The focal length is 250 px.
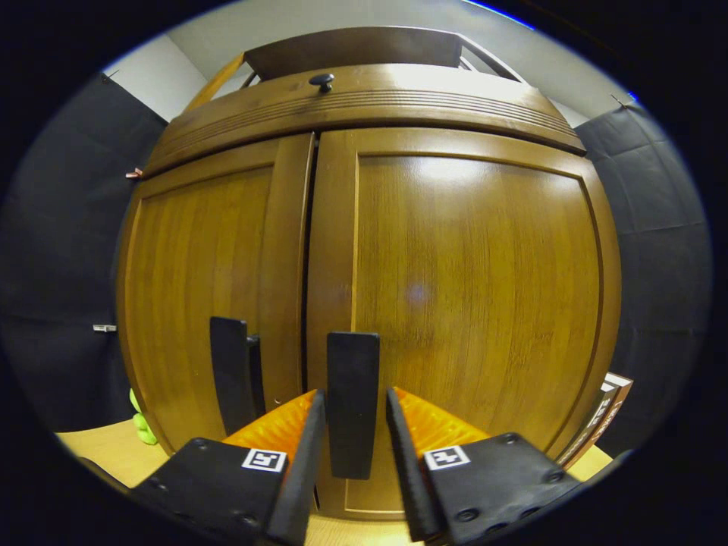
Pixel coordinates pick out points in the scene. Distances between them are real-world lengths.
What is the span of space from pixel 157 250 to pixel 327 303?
0.213 m

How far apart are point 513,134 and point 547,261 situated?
0.476ft

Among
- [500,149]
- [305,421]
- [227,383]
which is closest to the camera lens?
[305,421]

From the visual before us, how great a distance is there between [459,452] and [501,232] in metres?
0.161

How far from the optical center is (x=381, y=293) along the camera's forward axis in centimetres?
16.7

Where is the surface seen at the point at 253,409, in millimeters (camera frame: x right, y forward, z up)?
(-75, 131, -107)

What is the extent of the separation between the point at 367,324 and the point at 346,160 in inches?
5.79

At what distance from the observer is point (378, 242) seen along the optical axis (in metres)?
0.171

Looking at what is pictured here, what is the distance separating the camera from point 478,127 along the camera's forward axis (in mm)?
173

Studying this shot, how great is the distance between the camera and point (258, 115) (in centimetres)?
19.8

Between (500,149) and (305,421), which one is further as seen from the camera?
(500,149)

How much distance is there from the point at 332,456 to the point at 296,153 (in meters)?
0.271

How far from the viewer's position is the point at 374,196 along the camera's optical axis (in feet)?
0.570

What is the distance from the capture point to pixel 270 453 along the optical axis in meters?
0.060

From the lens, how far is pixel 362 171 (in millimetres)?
177

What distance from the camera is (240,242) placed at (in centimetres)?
18.4

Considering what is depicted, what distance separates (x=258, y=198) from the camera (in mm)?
186

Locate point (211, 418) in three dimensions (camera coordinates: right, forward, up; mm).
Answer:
(-155, 170, -169)

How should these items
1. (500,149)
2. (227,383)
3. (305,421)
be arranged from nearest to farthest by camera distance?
(305,421), (227,383), (500,149)

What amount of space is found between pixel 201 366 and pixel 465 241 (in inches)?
10.20

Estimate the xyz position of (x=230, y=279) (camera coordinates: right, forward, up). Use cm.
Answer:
(-11.2, 18.1, -0.6)

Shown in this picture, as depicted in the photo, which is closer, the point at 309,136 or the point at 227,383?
the point at 227,383
